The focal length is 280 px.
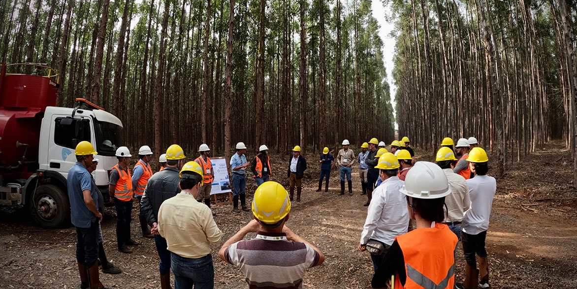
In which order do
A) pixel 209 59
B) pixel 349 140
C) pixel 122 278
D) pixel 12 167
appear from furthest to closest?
pixel 349 140
pixel 209 59
pixel 12 167
pixel 122 278

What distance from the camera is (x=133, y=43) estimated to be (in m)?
25.6

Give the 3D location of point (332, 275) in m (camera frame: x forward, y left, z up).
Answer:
(4.45, -0.69, -2.07)

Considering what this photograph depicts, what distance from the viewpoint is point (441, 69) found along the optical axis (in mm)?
26596

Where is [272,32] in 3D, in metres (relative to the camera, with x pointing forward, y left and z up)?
(17.48, 1.02, 6.88)

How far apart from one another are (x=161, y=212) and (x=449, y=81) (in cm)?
1772

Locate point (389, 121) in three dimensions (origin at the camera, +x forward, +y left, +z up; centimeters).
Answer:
(7761, -2762, 642)

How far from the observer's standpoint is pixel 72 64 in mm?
19270

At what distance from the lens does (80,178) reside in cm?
362

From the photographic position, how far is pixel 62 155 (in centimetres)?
643

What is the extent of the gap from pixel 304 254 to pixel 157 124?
1195 centimetres

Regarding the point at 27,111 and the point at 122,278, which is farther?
the point at 27,111

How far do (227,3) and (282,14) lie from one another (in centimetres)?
347

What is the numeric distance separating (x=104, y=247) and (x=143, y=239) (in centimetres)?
70

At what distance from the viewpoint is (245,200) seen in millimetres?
9086

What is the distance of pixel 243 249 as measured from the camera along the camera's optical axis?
1767mm

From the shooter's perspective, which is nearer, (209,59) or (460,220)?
(460,220)

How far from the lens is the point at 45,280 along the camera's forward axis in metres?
4.32

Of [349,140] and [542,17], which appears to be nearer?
[542,17]

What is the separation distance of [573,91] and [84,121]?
13.5 m

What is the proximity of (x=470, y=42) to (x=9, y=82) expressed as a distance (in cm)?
2305

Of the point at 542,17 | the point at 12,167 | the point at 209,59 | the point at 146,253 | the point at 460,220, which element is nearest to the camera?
the point at 460,220

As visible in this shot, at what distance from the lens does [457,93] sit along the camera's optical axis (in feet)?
74.1
